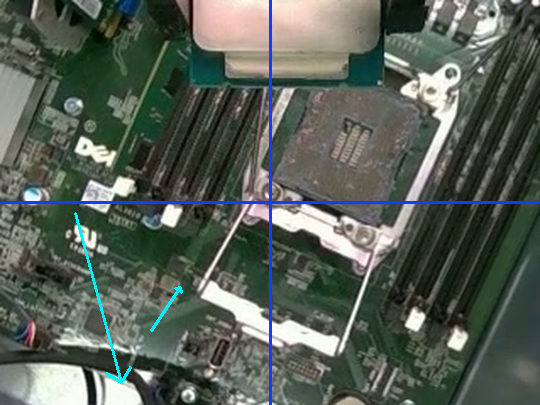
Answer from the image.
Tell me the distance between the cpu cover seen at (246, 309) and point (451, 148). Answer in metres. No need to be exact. 0.12 m
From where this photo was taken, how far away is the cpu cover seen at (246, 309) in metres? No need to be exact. 0.31 m
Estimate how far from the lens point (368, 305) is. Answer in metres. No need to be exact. 0.30 m
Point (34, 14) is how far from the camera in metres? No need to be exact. 0.25 m
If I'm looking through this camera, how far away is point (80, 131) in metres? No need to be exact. 0.32 m
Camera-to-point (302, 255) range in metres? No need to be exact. 0.30 m
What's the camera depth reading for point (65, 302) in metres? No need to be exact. 0.31 m
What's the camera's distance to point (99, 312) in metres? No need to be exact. 0.31 m
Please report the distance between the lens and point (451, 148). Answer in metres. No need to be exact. 0.30 m
